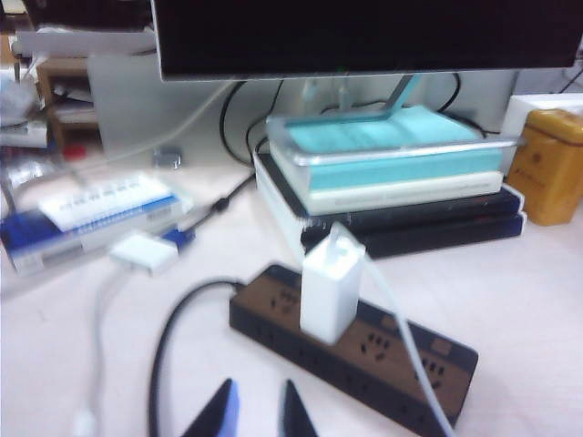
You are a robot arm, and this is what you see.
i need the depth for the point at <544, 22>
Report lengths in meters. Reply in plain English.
Looking through the camera, the point at <544, 22> is about 0.505 meters away.
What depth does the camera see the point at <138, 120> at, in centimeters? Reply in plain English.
The camera is separated from the point at <138, 120> by 62.3 centimeters.
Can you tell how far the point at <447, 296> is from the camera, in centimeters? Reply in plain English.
The camera sees the point at <447, 296> at a depth of 42.4 centimeters.
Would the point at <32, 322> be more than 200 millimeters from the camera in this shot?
Yes.
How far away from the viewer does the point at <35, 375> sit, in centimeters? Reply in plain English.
The camera is separated from the point at <35, 375> by 31.9 centimeters.
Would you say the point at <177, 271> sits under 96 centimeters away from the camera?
Yes.
